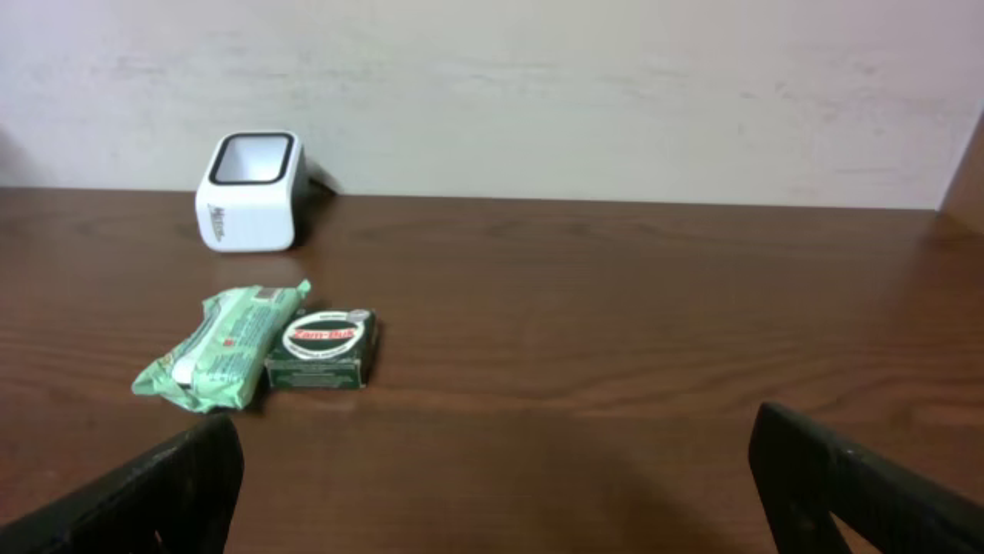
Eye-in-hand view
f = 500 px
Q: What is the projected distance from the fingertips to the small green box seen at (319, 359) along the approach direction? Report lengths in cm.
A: Looks like 19.8 cm.
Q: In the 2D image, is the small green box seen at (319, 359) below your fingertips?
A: No.
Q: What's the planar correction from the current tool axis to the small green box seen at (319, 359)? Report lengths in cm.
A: The gripper should go 11.0 cm to the left and 11.2 cm down.
